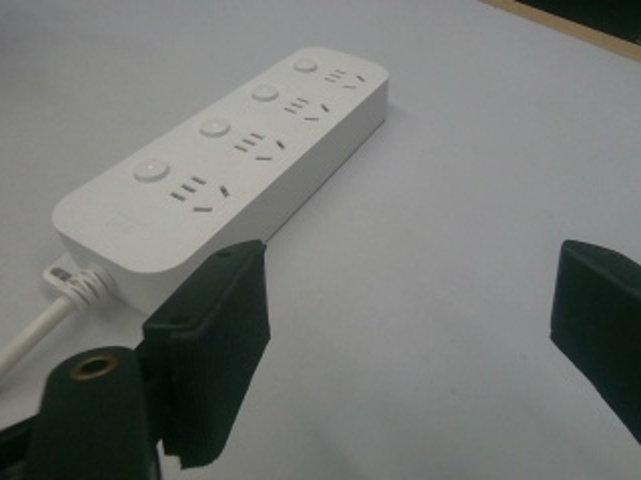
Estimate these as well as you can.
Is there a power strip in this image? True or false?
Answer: True.
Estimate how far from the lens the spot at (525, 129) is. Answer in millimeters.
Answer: 295 mm.
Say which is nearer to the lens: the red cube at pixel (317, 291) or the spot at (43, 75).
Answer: I'd need a view that shows the red cube, and this one doesn't.
